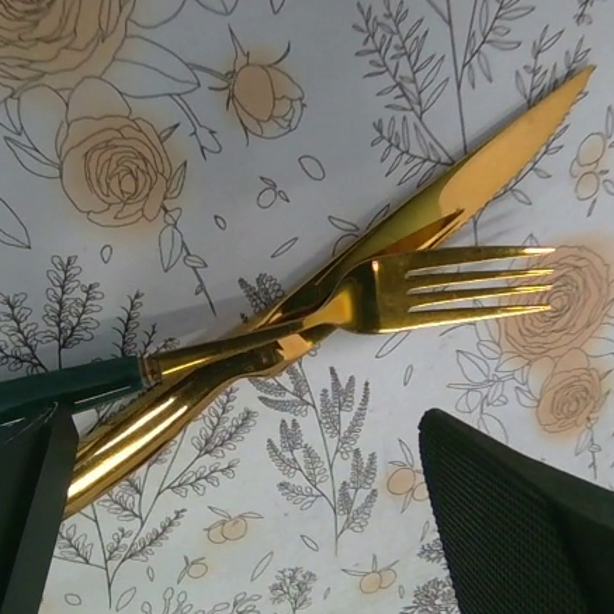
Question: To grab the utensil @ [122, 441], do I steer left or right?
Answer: Left.

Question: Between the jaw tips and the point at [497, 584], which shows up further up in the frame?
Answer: The jaw tips.

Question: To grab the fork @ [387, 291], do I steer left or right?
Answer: Right.

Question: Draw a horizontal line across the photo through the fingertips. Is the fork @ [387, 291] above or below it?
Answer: Above.

